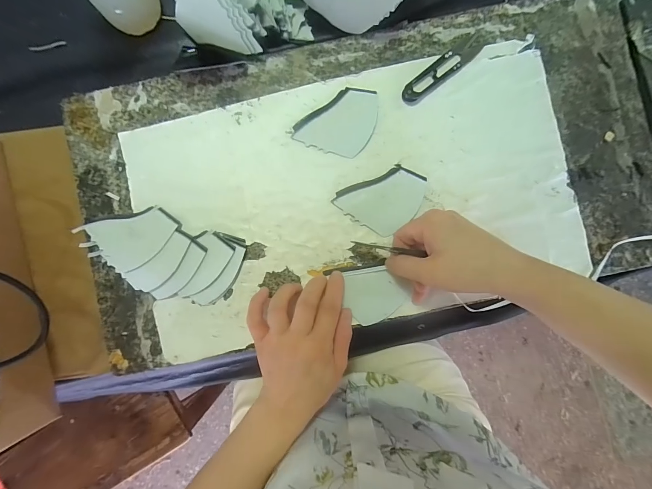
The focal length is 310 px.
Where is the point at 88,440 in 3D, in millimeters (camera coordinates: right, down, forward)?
(-439, 363, 549)

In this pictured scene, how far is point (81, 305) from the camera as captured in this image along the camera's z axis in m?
0.342

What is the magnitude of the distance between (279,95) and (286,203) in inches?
4.62

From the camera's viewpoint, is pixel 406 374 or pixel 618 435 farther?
pixel 618 435

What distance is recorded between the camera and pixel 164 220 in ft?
1.039

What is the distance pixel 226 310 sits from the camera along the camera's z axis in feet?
1.047

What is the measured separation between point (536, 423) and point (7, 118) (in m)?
1.513

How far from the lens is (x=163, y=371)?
43.3 centimetres

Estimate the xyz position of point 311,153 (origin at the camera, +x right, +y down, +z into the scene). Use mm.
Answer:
(-16, -96, 329)

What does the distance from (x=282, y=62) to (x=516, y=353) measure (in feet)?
3.803

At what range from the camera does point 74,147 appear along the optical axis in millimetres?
325

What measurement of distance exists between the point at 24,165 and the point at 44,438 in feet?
1.697

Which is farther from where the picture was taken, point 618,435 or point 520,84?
point 618,435

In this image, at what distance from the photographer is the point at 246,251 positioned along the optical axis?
322 millimetres

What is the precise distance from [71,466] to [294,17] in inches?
32.22

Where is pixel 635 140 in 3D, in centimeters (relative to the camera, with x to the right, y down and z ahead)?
(32.4, -10.9, 34.2)

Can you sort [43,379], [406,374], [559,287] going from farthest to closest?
1. [406,374]
2. [43,379]
3. [559,287]

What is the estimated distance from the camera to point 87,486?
0.541 meters

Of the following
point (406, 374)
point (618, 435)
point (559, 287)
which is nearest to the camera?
point (559, 287)

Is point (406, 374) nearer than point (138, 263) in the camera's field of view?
No

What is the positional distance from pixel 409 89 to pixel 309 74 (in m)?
0.106

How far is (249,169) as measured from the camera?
0.325 metres

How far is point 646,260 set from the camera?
1.100 feet
